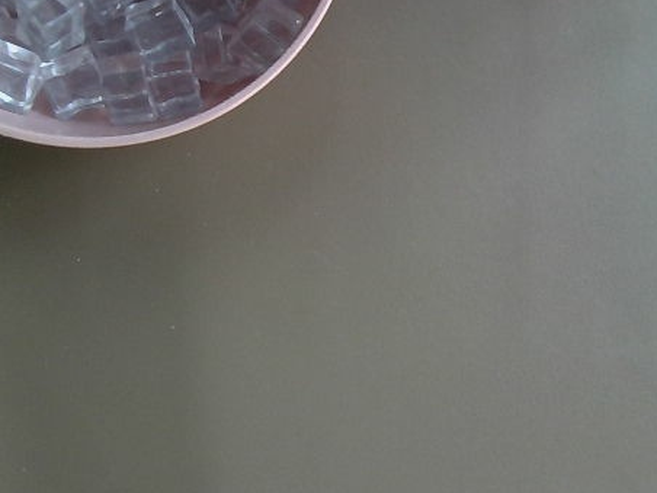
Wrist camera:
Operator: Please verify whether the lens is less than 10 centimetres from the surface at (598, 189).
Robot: no
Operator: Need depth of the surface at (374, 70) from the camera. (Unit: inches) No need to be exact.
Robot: ~14 inches
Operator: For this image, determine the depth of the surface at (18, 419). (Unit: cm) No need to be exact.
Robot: ~34 centimetres
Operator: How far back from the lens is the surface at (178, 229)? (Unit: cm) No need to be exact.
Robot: ~34 centimetres
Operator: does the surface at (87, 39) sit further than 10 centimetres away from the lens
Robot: yes
